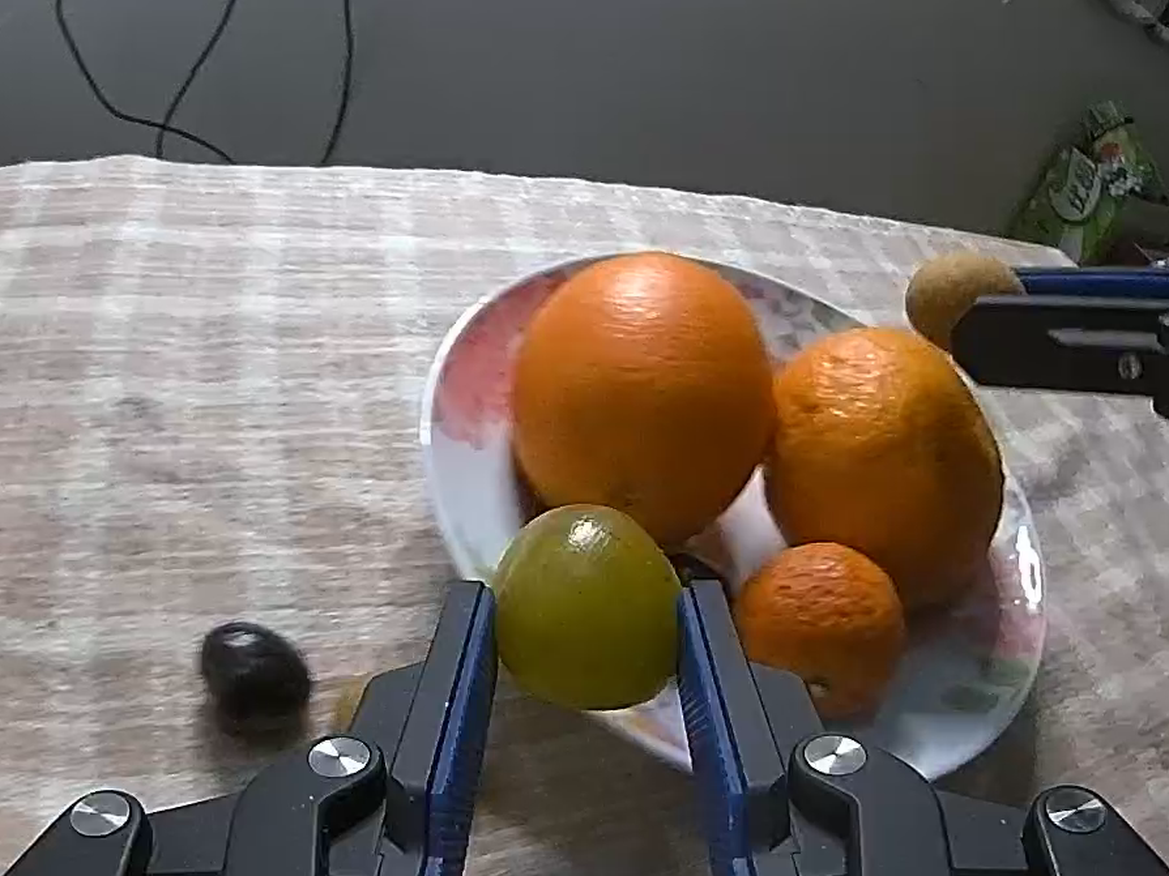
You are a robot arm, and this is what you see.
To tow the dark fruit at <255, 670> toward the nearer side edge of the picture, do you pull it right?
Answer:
no
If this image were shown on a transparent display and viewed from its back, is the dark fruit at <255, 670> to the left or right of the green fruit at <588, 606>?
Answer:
right
